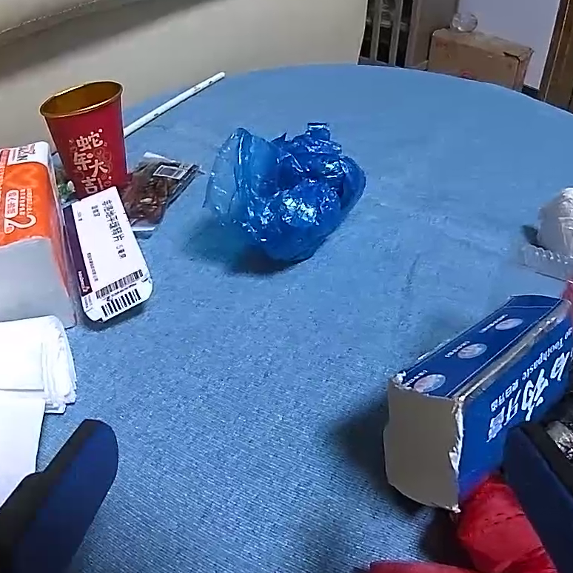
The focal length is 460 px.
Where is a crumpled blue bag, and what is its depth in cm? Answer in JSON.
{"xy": [286, 189], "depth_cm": 26.9}
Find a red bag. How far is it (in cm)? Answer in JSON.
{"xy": [517, 571], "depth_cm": 13.4}
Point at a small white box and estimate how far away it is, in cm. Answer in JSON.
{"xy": [108, 252], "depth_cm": 27.0}
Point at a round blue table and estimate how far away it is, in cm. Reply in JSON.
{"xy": [278, 348], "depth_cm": 24.7}
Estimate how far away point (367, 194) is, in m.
0.357
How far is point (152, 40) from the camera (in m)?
0.467
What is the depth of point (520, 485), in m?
0.094
